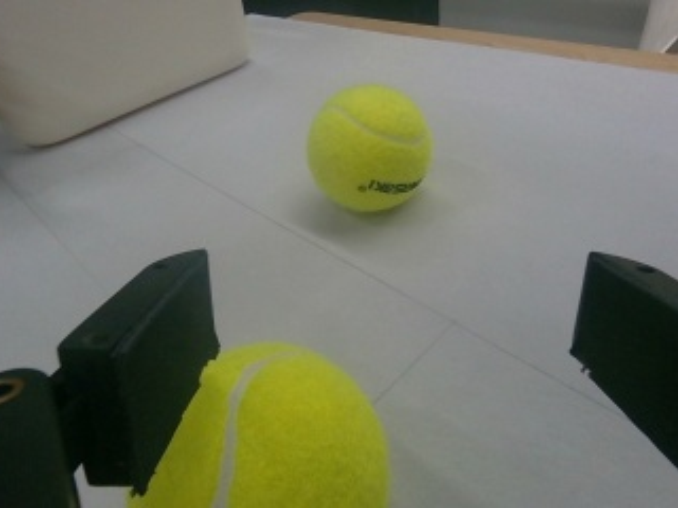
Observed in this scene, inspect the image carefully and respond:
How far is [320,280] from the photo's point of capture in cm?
22.4

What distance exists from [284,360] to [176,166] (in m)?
0.256

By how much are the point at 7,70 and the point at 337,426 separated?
378 millimetres

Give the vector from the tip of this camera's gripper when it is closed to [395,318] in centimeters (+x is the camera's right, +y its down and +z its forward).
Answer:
(1.3, 2.2, 8.7)

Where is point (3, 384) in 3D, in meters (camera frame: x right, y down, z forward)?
(-0.045, 0.018, 0.063)

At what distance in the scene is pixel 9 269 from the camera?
0.267m

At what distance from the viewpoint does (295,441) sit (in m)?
0.100

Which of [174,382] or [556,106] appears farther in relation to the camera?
[556,106]

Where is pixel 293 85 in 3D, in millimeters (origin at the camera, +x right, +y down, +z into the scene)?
(-41, -154, 422)

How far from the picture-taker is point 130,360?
6.5 centimetres

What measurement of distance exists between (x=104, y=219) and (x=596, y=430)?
286 mm

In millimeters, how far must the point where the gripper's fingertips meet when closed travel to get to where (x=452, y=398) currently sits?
78

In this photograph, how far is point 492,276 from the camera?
0.689 feet

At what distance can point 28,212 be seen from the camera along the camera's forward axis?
313mm

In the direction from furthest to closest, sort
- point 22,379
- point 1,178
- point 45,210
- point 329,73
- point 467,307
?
point 329,73 > point 1,178 > point 45,210 > point 467,307 > point 22,379

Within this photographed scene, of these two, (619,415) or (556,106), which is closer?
(619,415)

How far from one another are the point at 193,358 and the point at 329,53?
45.0cm

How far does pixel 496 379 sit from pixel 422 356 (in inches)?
1.15

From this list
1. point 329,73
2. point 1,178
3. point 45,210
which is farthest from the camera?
point 329,73

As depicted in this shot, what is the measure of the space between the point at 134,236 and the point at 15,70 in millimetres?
183

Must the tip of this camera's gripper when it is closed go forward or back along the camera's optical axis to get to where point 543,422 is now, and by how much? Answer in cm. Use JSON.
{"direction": "forward", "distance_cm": 4.3}

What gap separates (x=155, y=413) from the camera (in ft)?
0.239

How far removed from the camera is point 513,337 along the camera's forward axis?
183 millimetres

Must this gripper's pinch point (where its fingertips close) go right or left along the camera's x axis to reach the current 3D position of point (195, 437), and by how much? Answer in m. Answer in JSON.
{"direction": "left", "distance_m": 0.042}

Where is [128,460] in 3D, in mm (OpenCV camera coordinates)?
(-30, 30, 67)

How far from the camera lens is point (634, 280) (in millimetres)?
82

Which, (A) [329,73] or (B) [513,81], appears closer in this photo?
(B) [513,81]
